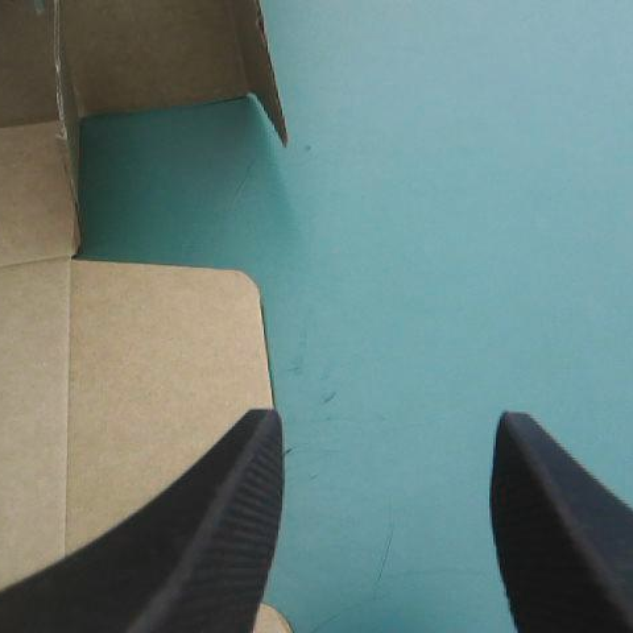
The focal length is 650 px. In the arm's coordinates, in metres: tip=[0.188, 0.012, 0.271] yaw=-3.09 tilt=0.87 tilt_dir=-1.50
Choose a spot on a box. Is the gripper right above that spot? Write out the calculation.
Box: at (106, 372)
Going straight down, the gripper lands at: (385, 567)
Offset right in the picture ≈ -0.139 m
Offset up in the picture ≈ 0.085 m
Picture right, in the arm's axes = (cos(yaw), sin(yaw)) = (cos(-3.09), sin(-3.09)) = (-0.999, -0.052)
Picture up, in the arm's axes = (-sin(yaw), cos(yaw)) = (0.052, -0.999)
Move = offset right · picture right + offset up · picture up = -0.139 · (-0.999, -0.052) + 0.085 · (0.052, -0.999) = (0.143, -0.078) m
Goal = tip + move = (0.188, 0.012) + (0.143, -0.078) = (0.331, -0.066) m
Length of the move = √(0.143² + (-0.078)²) = 0.163 m
Lined up (within 0.02 m)? 0.163 ≥ 0.02, so no
